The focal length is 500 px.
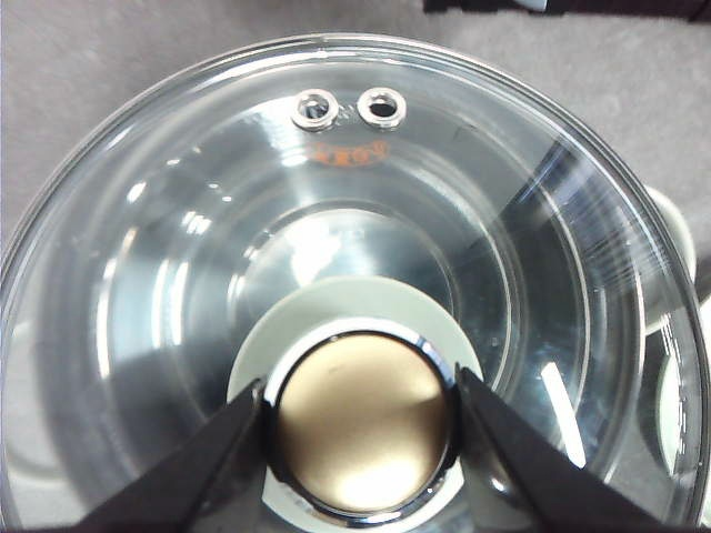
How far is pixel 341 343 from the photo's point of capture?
0.384 feet

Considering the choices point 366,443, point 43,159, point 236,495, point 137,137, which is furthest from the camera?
point 43,159

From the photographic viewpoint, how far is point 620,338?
0.669 ft

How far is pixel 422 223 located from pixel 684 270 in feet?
0.451

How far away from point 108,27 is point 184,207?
0.201 m

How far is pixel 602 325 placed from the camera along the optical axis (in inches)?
8.25

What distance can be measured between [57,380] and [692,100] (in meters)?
0.410

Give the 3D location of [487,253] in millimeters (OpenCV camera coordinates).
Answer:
(62, -6, 265)

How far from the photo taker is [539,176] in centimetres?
20.4

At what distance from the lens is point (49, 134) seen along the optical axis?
13.12 inches

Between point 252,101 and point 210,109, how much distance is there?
1.6 cm

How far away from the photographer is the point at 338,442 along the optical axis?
11.2 centimetres

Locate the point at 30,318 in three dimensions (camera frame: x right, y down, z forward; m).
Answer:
(-0.121, 0.019, 0.181)

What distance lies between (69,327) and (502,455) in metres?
0.179

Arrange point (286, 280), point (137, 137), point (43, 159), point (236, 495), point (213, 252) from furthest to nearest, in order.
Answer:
point (43, 159)
point (286, 280)
point (213, 252)
point (137, 137)
point (236, 495)

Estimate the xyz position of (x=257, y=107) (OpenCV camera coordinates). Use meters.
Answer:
(-0.043, -0.061, 0.194)

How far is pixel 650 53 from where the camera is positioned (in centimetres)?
35.3

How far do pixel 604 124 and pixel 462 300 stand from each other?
0.168 m

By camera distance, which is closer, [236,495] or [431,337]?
[236,495]

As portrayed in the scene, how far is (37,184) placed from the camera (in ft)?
1.088

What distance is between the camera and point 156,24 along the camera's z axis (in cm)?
33.9

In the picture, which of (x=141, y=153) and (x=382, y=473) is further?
(x=141, y=153)

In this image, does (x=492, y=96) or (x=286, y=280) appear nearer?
(x=492, y=96)
